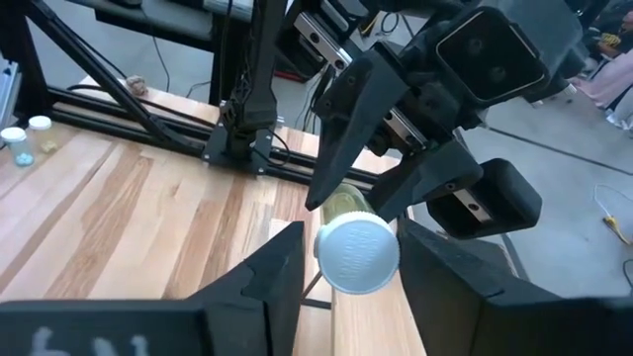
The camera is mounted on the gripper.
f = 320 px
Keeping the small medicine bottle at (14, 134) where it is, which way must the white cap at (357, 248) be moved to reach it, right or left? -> Left
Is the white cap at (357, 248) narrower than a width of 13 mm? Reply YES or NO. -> NO
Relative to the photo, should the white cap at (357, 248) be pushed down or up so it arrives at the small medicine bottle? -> Up
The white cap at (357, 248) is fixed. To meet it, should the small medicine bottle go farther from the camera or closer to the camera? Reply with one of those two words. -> Closer
